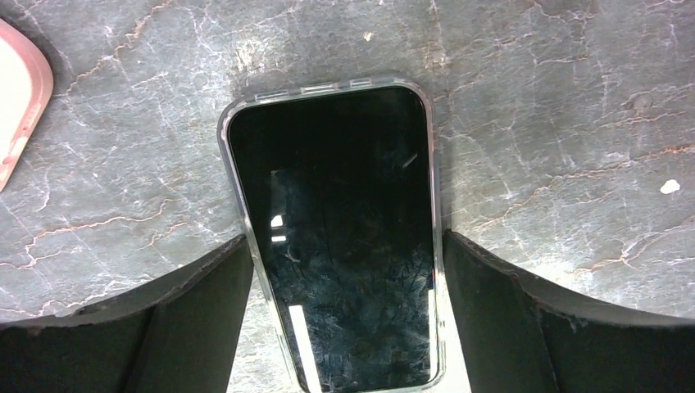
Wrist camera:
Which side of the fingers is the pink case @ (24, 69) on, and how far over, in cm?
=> left 10.1 cm
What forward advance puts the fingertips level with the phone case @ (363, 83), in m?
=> 0.028 m
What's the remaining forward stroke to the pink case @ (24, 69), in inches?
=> 0.8 in
